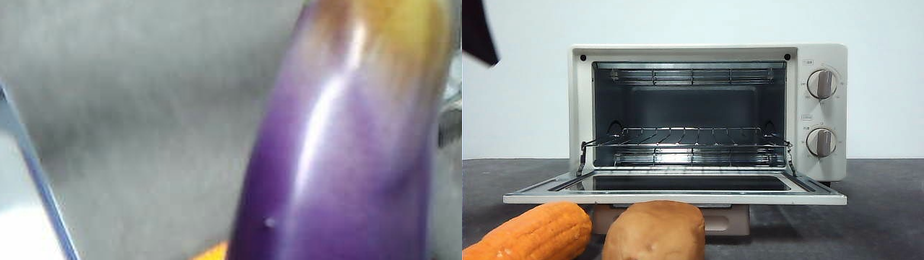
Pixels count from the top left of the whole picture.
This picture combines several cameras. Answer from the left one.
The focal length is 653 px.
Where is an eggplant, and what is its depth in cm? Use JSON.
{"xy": [334, 243], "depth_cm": 8.6}
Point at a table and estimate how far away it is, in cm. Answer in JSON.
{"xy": [169, 99], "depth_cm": 53.8}
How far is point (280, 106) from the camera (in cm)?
9.4
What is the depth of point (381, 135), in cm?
8.8
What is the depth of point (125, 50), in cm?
57.8
